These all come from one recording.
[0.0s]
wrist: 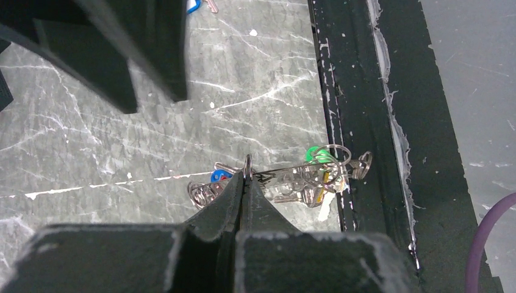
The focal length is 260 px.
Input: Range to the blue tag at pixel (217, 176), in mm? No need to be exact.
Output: 310 mm
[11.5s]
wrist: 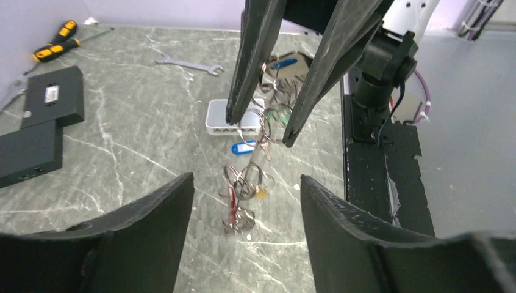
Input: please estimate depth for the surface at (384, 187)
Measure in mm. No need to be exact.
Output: 405 mm
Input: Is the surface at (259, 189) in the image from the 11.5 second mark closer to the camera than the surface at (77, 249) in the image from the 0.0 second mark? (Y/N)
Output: N
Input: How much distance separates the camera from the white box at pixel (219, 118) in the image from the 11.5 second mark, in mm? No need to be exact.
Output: 473 mm
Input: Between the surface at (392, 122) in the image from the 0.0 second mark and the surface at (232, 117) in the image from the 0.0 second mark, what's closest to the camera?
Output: the surface at (392, 122) in the image from the 0.0 second mark
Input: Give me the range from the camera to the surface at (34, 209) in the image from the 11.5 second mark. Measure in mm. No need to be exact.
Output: 406 mm
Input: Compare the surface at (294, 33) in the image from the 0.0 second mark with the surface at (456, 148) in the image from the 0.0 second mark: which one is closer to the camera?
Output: the surface at (456, 148) in the image from the 0.0 second mark
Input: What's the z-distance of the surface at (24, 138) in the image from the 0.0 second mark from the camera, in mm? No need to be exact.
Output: 397 mm
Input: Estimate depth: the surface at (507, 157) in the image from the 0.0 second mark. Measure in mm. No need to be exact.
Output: 246 mm
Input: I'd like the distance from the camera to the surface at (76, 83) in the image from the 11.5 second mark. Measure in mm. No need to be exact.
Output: 546 mm
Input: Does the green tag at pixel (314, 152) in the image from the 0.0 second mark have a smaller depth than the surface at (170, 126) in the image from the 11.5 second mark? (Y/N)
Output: Y
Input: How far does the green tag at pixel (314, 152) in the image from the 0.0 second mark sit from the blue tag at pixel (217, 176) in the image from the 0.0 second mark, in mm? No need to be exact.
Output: 116 mm
